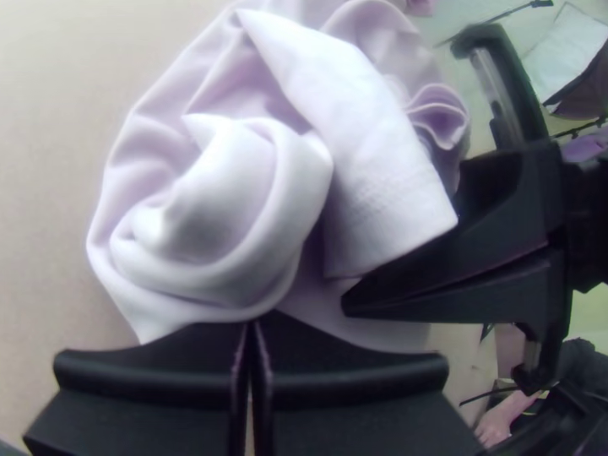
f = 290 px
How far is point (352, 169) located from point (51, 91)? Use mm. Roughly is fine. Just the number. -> 123
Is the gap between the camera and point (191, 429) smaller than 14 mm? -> no
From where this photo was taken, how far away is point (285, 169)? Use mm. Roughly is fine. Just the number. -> 72
